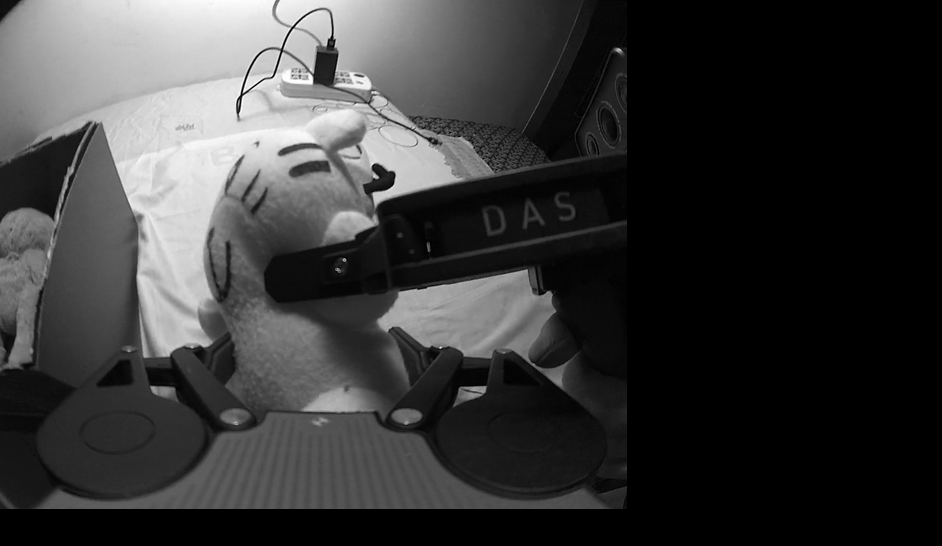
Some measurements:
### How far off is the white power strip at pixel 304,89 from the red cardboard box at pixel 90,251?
~44.8 cm

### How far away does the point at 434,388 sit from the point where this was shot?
~7.1 cm

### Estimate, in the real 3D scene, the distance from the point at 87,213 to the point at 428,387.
~20.4 cm

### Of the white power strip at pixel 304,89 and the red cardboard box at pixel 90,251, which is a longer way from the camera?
the white power strip

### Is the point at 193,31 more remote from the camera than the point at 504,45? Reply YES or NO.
NO

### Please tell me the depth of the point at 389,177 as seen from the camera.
~25.9 cm

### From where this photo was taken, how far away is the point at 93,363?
~11.5 cm

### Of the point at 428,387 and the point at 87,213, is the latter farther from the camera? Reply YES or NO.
YES

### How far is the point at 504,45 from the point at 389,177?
~88.2 cm

